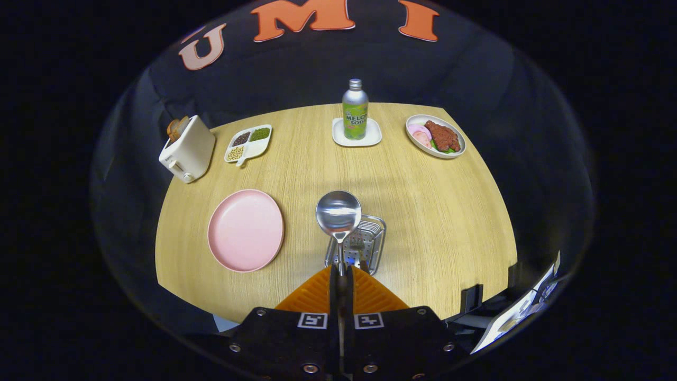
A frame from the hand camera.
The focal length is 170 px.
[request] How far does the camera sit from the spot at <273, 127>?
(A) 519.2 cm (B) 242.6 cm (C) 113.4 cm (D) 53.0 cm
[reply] D
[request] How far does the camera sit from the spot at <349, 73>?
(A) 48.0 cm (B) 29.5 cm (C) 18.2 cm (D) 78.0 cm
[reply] A
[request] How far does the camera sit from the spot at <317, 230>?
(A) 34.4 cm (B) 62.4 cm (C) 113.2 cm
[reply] A
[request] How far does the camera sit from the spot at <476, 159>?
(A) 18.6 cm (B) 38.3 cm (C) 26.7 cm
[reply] B
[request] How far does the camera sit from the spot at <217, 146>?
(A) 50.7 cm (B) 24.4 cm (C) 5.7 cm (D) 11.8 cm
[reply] A
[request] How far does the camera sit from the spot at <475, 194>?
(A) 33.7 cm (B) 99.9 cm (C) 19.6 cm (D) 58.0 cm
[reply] A
